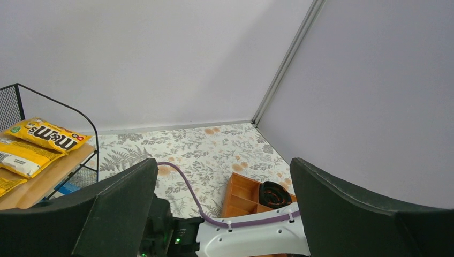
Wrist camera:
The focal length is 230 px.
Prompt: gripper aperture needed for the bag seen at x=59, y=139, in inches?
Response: 2 inches

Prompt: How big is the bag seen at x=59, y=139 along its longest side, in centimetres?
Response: 12 centimetres

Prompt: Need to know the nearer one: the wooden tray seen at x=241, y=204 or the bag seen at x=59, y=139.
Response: The bag

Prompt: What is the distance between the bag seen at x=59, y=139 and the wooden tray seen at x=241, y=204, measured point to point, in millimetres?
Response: 473 millimetres

